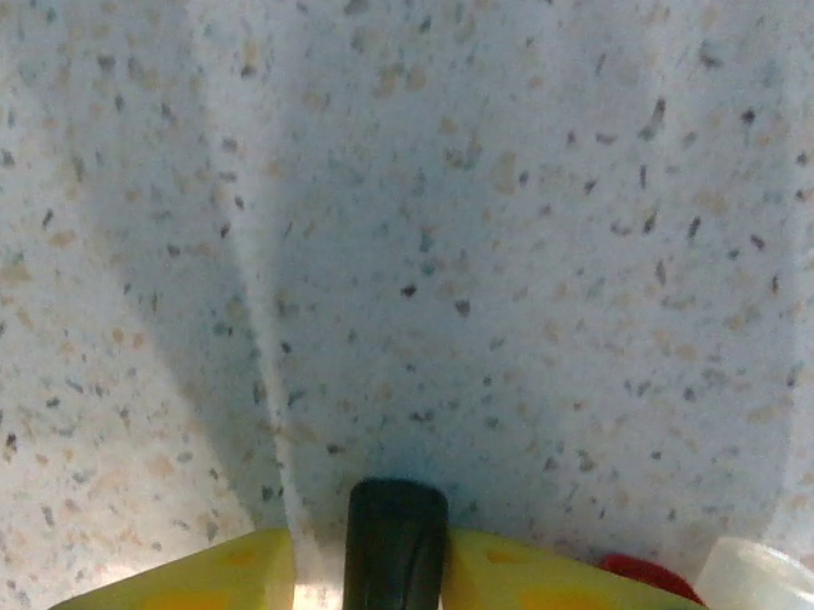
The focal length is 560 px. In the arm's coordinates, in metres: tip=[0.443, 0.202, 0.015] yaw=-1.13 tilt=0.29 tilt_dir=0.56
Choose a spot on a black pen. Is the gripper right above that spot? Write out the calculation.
Black pen: pixel (396, 573)
Spot straight below the gripper: (367, 556)
Error right in the picture ≈ 0.004 m
Error up in the picture ≈ 0.004 m
Picture right, in the arm's axes = (cos(yaw), sin(yaw)) = (cos(-1.13), sin(-1.13)) = (0.427, -0.904)
Picture up, in the arm's axes = (-sin(yaw), cos(yaw)) = (0.904, 0.427)
Move = error right · picture right + error up · picture up = 0.004 · (0.427, -0.904) + 0.004 · (0.904, 0.427) = (0.005, -0.002) m
Goal = tip + move = (0.443, 0.202) + (0.005, -0.002) = (0.448, 0.200) m
Length of the move = √(0.005² + (-0.002)²) = 0.005 m
Lined up (within 0.02 m)? 0.005 < 0.02, so yes
